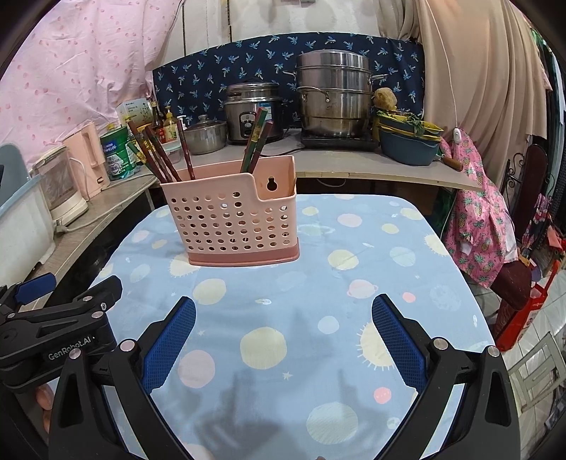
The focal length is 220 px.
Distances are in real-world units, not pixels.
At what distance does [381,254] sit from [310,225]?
141mm

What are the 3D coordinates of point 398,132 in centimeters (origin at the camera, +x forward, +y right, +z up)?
(54.9, 34.7, 32.3)

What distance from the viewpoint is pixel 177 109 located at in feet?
3.216

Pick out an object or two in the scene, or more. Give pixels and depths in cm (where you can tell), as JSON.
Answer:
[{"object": "rice cooker", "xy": [253, 110]}, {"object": "steamer", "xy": [334, 96], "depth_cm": 58.5}]

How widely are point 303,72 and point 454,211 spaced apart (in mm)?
746

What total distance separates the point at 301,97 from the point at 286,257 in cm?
62.9

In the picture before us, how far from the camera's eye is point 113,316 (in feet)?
0.819

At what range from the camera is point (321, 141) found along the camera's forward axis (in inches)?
27.11

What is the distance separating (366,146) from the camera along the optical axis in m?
0.684

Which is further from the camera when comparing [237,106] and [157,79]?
[157,79]

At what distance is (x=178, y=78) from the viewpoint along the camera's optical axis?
0.846 meters

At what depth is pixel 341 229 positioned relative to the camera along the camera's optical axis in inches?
15.22

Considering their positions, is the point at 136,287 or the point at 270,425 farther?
the point at 136,287

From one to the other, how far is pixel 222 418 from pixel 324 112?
2.586 feet

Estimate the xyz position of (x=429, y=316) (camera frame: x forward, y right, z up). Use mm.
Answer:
(224, 187, -101)

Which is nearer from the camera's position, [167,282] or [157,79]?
[167,282]

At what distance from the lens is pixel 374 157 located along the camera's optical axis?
2.119 feet

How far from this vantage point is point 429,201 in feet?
2.203
